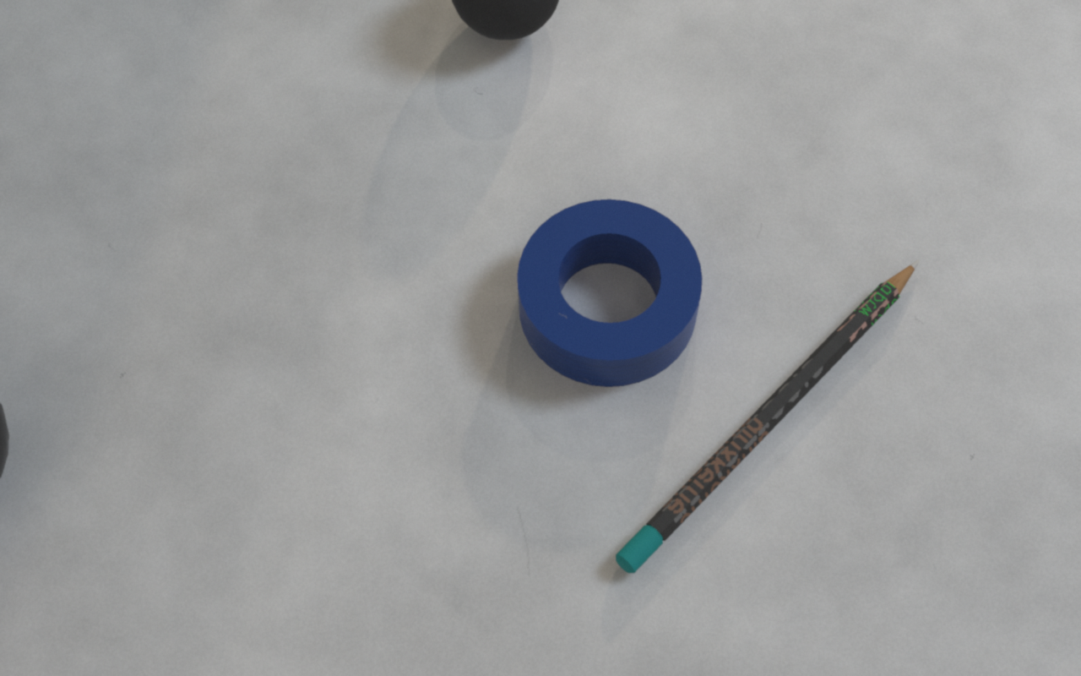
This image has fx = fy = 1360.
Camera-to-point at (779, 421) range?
around 415 mm
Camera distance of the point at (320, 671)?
around 386 mm
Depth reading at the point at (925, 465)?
around 412 mm
